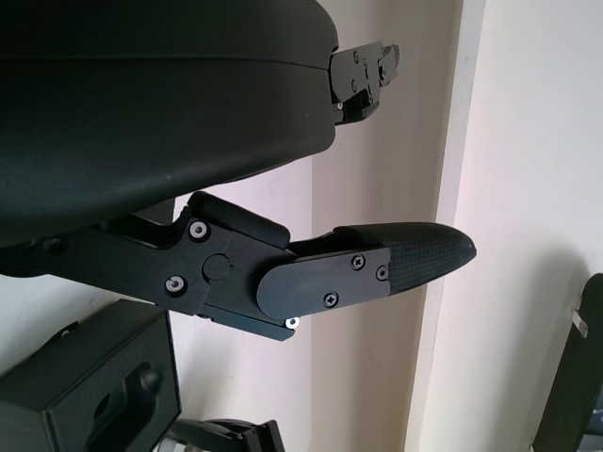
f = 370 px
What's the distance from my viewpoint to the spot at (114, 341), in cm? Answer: 15.5 centimetres.
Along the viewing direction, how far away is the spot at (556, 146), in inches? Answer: 17.6 inches.
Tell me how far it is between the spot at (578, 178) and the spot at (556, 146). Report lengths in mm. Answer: 50 millimetres.
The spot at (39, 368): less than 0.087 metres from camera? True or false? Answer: False.
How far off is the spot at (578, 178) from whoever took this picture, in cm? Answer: 45.2 centimetres.
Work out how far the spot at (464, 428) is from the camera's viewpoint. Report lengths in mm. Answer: 647 millimetres.
